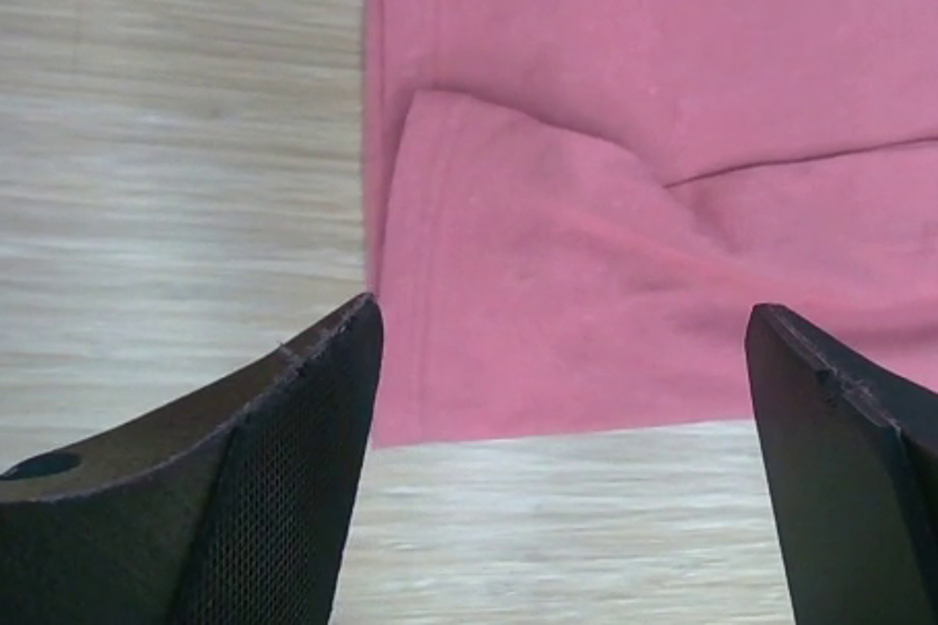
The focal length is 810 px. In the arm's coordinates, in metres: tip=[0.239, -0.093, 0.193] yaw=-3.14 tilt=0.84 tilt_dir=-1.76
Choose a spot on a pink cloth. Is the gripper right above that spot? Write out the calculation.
Pink cloth: pixel (838, 17)
Where the gripper would land: (481, 239)
Gap right in the image ≈ 0.153 m
Gap up in the image ≈ 0.093 m
Image right, in the arm's axes = (cos(yaw), sin(yaw)) = (cos(-3.14), sin(-3.14)) = (-1.000, -0.002)
Image up, in the arm's axes = (-sin(yaw), cos(yaw)) = (0.002, -1.000)
Move = gap right * image right + gap up * image up = 0.153 * (-1.000, -0.002) + 0.093 * (0.002, -1.000) = (-0.153, -0.093) m
Target = tip + move = (0.239, -0.093) + (-0.153, -0.093) = (0.086, -0.186) m
Distance to move = sqrt((-0.153)^2 + (-0.093)^2) = 0.179 m
Lined up (within 0.02 m)? 0.179 >= 0.02, so no
